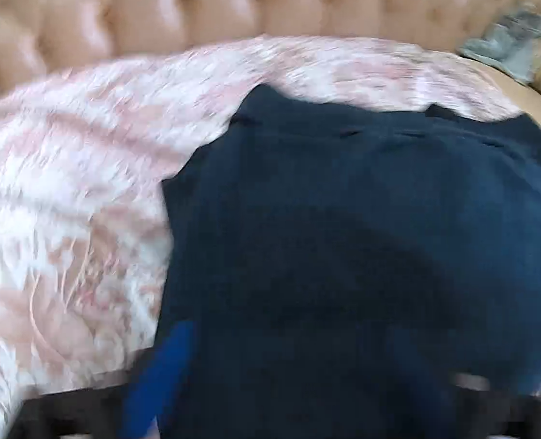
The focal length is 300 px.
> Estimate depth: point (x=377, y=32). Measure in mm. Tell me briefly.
Point (x=377, y=32) appears at a camera distance of 468 millimetres.
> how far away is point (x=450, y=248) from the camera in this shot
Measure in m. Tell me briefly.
Looking through the camera, point (x=450, y=248) is about 0.123 metres away.
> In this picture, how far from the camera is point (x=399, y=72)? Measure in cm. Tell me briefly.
In camera coordinates, point (x=399, y=72) has a depth of 30.6 centimetres.
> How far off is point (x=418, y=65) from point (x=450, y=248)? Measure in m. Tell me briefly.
The straight-line distance between point (x=450, y=248) and point (x=418, y=65) is 0.344 metres.
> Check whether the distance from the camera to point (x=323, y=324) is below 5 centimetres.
No.
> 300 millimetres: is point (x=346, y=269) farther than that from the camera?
No.
